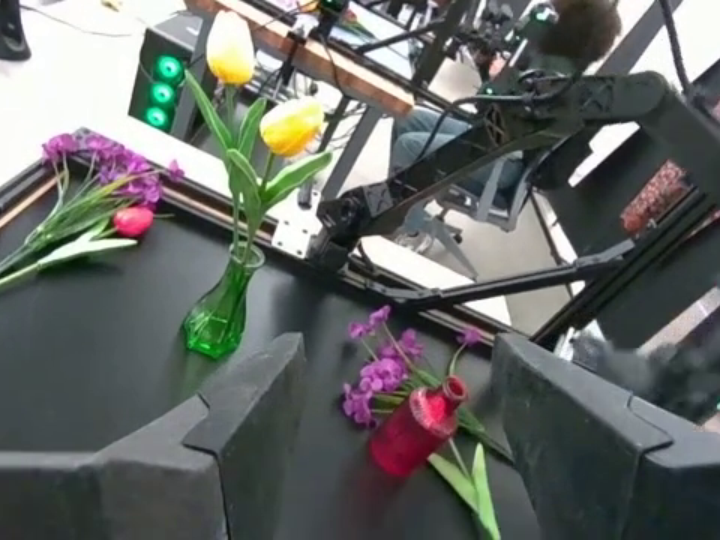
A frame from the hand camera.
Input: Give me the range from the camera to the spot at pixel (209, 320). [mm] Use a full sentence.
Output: The spot at pixel (209, 320) lies at roughly 506mm from the camera.
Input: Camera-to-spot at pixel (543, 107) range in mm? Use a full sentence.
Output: The estimated depth of the spot at pixel (543, 107) from the camera is 457mm.
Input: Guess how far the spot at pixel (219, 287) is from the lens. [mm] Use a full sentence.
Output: The distance between the lens and the spot at pixel (219, 287) is 489mm.
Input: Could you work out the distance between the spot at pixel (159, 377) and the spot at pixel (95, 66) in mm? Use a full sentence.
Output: As the crow flies, the spot at pixel (159, 377) to the spot at pixel (95, 66) is 2528mm.
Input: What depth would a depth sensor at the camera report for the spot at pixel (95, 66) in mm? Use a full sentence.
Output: The range from the camera to the spot at pixel (95, 66) is 2432mm.
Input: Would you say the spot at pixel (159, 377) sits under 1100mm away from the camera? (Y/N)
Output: Y
